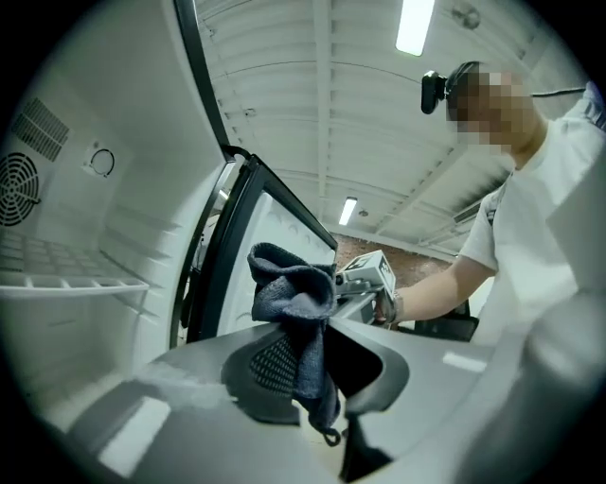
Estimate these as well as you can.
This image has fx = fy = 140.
### What depth would a depth sensor at the camera report for pixel (358, 238)? Roughly is fine.
13 feet.

### Which of the two, pixel (368, 243) or the cloth at (292, 317), is further from the camera?
Pixel (368, 243).

### What's the distance between pixel (368, 243) and the cloth at (292, 317)? Roughly is fine.
14 feet.

### What's nearer the camera in this picture, pixel (340, 199) or pixel (383, 184)?
Pixel (383, 184).

### distance camera pixel (298, 176)
Roughly is fine.
9 feet.

### Measure the straight-line distance from pixel (383, 184) to pixel (228, 167). Roughly is fine.
9 feet.

